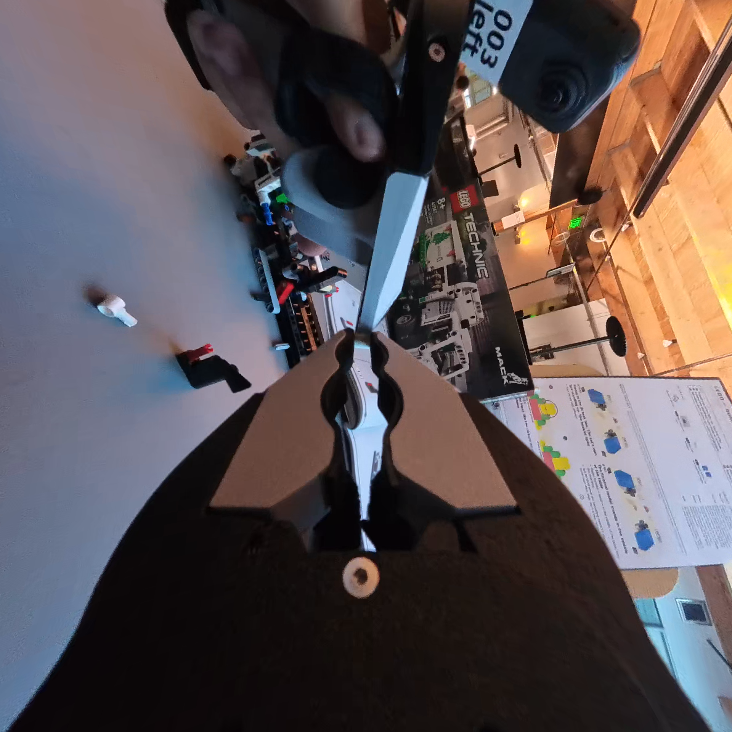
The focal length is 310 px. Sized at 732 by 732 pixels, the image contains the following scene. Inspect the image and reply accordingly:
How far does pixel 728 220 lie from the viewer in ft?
11.287

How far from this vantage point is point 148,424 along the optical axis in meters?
0.156

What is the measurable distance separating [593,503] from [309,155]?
1.861 ft

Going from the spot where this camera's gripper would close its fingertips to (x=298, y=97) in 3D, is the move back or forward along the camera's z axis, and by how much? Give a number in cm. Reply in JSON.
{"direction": "back", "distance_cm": 3.9}

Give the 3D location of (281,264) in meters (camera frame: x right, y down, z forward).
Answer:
(-0.070, -0.084, 0.253)

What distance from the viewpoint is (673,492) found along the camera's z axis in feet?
1.541

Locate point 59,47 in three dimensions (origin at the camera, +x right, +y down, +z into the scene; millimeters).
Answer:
(-158, -165, 159)

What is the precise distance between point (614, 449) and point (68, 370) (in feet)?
2.122

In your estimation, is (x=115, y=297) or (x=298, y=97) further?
(x=115, y=297)

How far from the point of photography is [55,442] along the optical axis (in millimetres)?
124

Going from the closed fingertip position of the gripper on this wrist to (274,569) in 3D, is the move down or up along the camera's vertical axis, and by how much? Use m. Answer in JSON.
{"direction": "down", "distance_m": 0.049}

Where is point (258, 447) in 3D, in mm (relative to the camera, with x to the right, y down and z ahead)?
(-27, 20, 77)

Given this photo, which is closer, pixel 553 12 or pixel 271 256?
pixel 553 12

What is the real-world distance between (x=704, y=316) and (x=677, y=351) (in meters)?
0.840

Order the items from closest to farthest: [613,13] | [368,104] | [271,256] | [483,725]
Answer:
[483,725], [368,104], [613,13], [271,256]

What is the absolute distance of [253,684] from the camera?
40mm

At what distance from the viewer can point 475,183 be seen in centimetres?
50.1

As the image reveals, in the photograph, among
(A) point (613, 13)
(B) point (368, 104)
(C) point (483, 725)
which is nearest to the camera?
(C) point (483, 725)

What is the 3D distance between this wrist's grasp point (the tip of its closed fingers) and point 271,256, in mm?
156

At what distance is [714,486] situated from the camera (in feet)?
1.581

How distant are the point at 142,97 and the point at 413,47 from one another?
0.191m

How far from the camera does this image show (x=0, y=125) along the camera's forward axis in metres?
0.131

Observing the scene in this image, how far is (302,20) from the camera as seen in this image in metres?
0.113

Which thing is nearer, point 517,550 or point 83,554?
point 517,550

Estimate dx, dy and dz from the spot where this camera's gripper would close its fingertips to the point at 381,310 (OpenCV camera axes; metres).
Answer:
(0.008, -0.009, -0.017)

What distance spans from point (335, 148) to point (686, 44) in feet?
19.534

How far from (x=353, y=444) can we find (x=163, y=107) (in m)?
0.305
